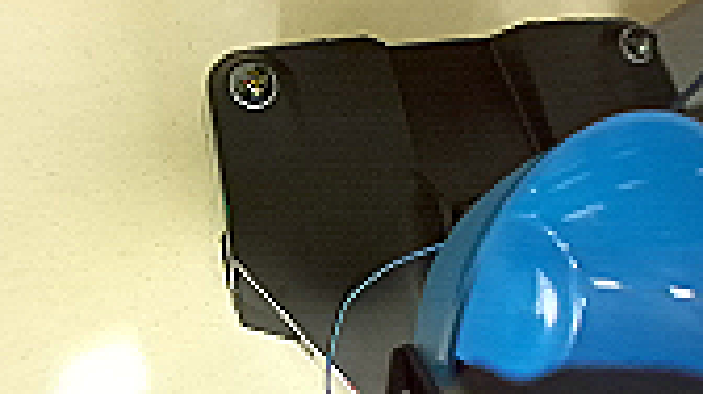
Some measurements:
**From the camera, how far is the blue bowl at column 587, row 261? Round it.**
roughly 19 cm

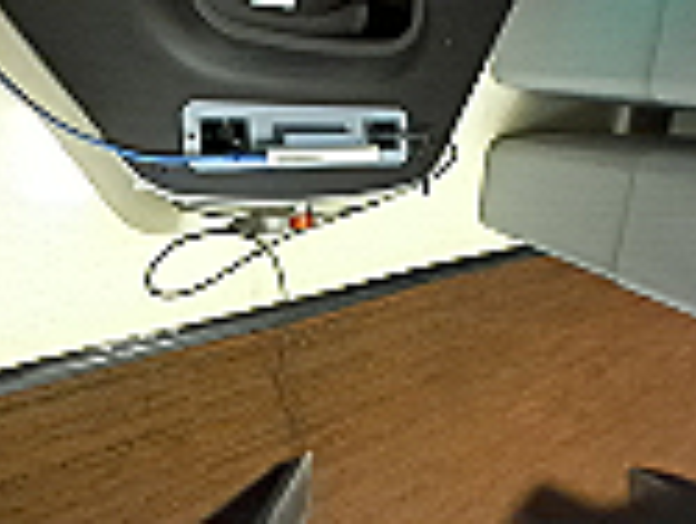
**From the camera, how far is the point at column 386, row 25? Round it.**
roughly 50 cm

